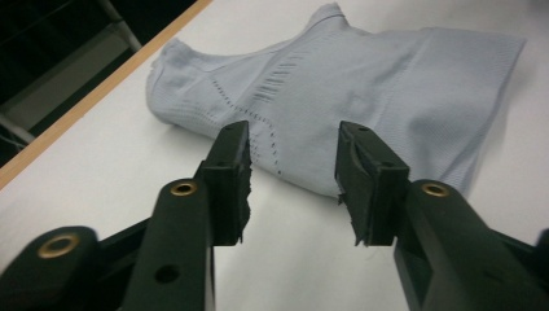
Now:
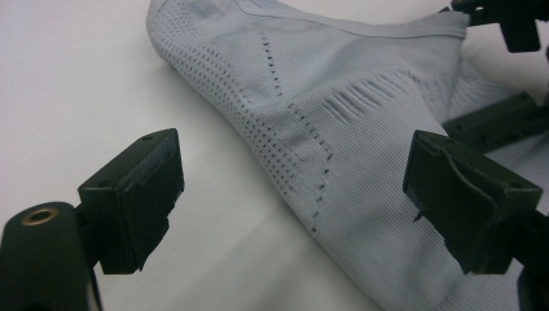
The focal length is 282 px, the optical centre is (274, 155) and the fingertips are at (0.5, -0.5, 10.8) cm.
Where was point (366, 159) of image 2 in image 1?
[288, 115]
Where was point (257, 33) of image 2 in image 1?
[209, 79]
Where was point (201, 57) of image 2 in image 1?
[181, 106]
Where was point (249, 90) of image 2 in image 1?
[212, 111]
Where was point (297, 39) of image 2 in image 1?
[234, 70]
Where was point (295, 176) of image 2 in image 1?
[257, 147]
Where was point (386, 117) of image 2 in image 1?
[289, 86]
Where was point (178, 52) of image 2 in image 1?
[168, 110]
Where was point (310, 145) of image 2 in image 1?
[258, 125]
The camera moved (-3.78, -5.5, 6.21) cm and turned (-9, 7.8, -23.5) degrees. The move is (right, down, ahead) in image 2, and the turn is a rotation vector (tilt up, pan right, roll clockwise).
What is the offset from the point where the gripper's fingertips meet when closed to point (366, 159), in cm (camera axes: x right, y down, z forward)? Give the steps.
Match in image 1: (288, 115)
Lens distortion: small
With the camera's turn undone = (288, 115) rotated by (9, -7.8, 23.5) degrees = (275, 71)
Parallax in x = 275 − 366 = -91 px
Pixels from centre = 275 − 274 = 1 px
Depth = (focal length × move right − pixels from centre × move ahead) / parallax = (282 × (-3.78) − 1 × 6.21) / (-91) = (-1065.96 − 6.21) / (-91) = -1072.17 / (-91) = 11.8 cm
Right of the camera = (x − centre x) × depth / focal length = (366 − 274) × 11.8 / 282 = 3.8 cm
Down from the camera = (y − centre y) × depth / focal length = (159 − 155) × 11.8 / 282 = 0.2 cm
From the fingertips = (right, down, depth) − fingertips = (3.8, 0.2, 11.8) − (0.5, -0.5, 10.8) = (3.3, 0.7, 1.0) cm
Between the fingers? maybe
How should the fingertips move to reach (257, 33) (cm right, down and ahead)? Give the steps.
Match in image 1: (209, 79)
Lens distortion: small
With the camera's turn undone = (209, 79) rotated by (9, -7.8, 23.5) degrees = (212, -4)
Parallax in x = 212 − 257 = -45 px
Pixels from centre = 212 − 274 = -62 px
Depth = (focal length × move right − pixels from centre × move ahead) / parallax = (282 × (-3.78) − (-62) × 6.21) / (-45) = (-1065.96 − (-385.02)) / (-45) = -680.94 / (-45) = 15.1 cm
Right of the camera = (x − centre x) × depth / focal length = (257 − 274) × 15.1 / 282 = -0.9 cm
Down from the camera = (y − centre y) × depth / focal length = (33 − 155) × 15.1 / 282 = -6.5 cm
From the fingertips = (right, down, depth) − fingertips = (-0.9, -6.5, 15.1) − (0.5, -0.5, 10.8) = (-1.4, -6.0, 4.3) cm
Between the fingers? no
